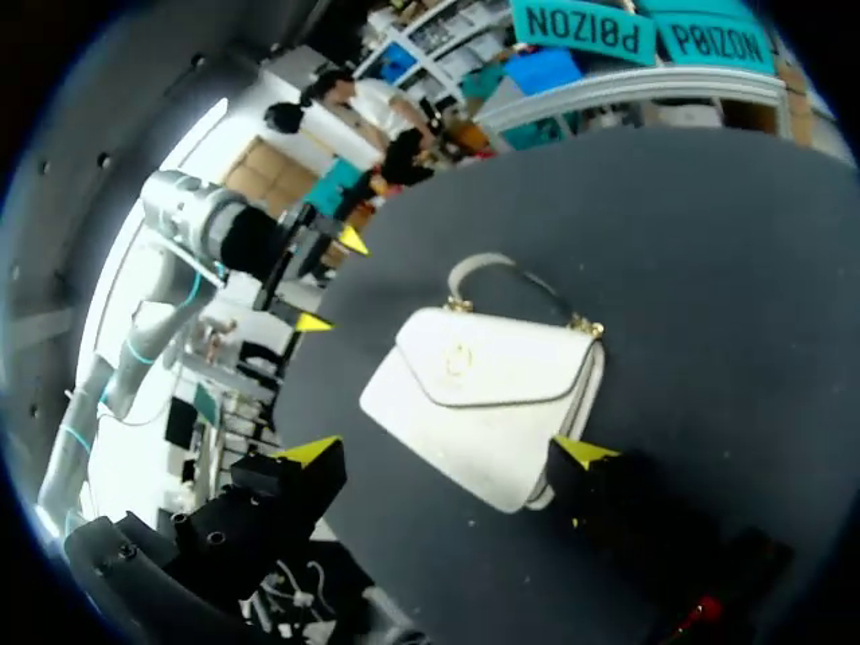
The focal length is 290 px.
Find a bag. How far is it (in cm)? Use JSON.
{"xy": [484, 397], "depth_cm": 19.7}
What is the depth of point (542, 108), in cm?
58.9
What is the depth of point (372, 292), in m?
0.515
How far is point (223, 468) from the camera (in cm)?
121.8
